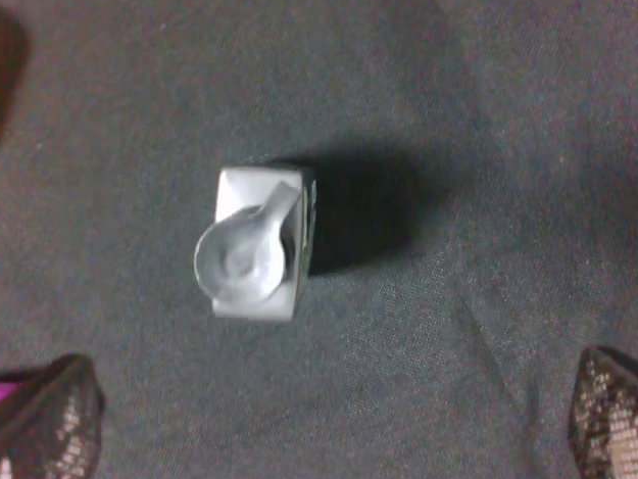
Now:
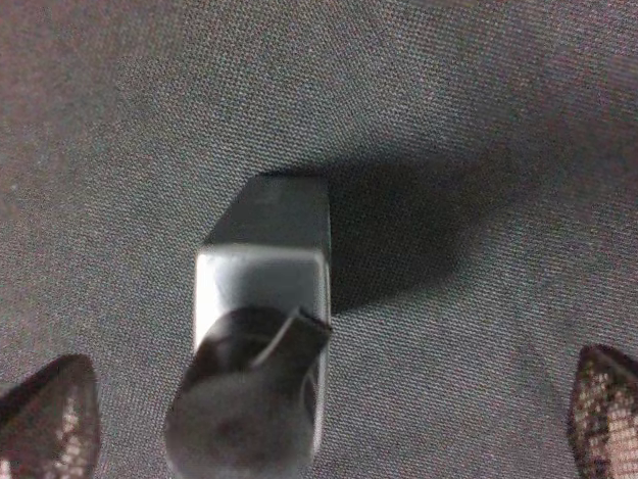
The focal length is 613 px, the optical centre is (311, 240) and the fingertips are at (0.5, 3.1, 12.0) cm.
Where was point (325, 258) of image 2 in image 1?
[303, 179]
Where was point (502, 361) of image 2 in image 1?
[445, 318]
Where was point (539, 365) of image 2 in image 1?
[473, 323]
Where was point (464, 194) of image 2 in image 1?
[416, 182]
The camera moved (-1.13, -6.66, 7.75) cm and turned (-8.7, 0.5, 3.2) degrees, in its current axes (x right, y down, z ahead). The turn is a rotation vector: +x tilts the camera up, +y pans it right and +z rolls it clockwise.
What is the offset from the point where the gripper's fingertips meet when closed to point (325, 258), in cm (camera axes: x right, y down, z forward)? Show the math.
In image 1: (303, 179)
Lens distortion: small
With the camera's turn undone = (303, 179) rotated by (8.7, -0.5, -3.2) degrees = (291, 84)
Disparity in y = 84 - 258 = -174 px
Pixels from centre = 84 - 240 = -156 px
Depth = (focal length · move down - pixels from centre · move ahead) / disparity = (613 · (-6.66) - (-156) · 7.75) / (-174) = (-4082.58 - (-1209)) / (-174) = -2873.58 / (-174) = 16.5 cm
Right of the camera = (x - centre x) · depth / focal length = (325 - 311) · 16.5 / 613 = 0.4 cm
Down from the camera = (y - centre y) · depth / focal length = (258 - 240) · 16.5 / 613 = 0.5 cm
Offset = (right, down, depth) - fingertips = (0.4, 0.5, 16.5) - (0.5, 3.1, 12.0) = (-0.1, -2.6, 4.5) cm
Between the fingers? no
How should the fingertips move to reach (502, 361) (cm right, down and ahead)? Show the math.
In image 1: (445, 318)
Lens distortion: small
With the camera's turn undone = (445, 318) rotated by (8.7, -0.5, -3.2) degrees = (440, 217)
Disparity in y = 217 - 361 = -144 px
Pixels from centre = 217 - 240 = -23 px
Depth = (focal length · move down - pixels from centre · move ahead) / disparity = (613 · (-6.66) - (-23) · 7.75) / (-144) = (-4082.58 - (-178.25)) / (-144) = -3904.33 / (-144) = 27.1 cm
Right of the camera = (x - centre x) · depth / focal length = (502 - 311) · 27.1 / 613 = 8.4 cm
Down from the camera = (y - centre y) · depth / focal length = (361 - 240) · 27.1 / 613 = 5.3 cm
Offset = (right, down, depth) - fingertips = (8.4, 5.3, 27.1) - (0.5, 3.1, 12.0) = (7.9, 2.2, 15.1) cm
Between the fingers? no
